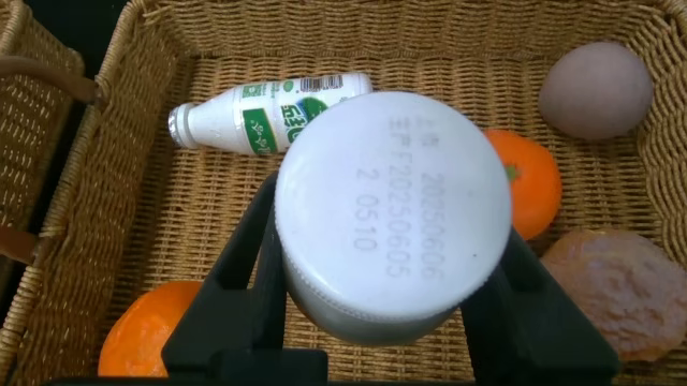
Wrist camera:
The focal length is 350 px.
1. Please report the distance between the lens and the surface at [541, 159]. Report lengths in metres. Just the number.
0.206
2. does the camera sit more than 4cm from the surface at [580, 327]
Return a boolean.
true
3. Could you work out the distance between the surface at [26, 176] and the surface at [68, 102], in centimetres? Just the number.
7.8
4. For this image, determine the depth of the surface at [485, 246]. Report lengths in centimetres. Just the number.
7.5
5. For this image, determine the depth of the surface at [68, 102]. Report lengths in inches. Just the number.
12.3
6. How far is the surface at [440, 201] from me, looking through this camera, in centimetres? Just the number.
7.6
